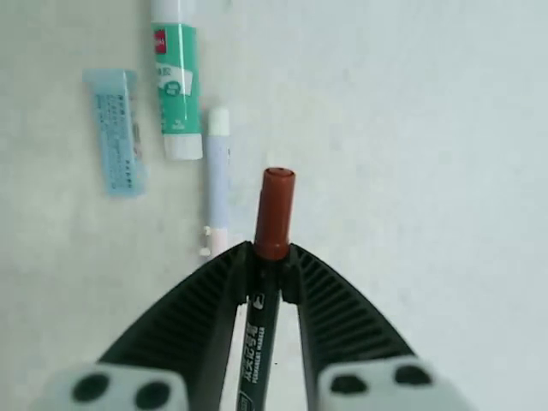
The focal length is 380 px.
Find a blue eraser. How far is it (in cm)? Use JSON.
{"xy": [117, 132], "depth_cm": 22.0}
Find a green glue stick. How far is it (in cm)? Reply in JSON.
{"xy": [175, 81], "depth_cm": 20.7}
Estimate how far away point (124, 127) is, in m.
0.218
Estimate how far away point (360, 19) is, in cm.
23.2
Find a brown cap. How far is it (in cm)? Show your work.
Pixel: (276, 210)
Edge pixels: (270, 260), (279, 167)
Size in pixels = sqrt((279 - 270)^2 + (260 - 167)^2) = 93 px
Real size ≈ 3.2 cm
Distance = focal length * real size / size in pixels = 380 * 3.2 / 93 = 13.1 cm
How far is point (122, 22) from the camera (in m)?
0.212
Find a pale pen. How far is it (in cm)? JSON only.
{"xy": [217, 167], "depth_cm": 23.9}
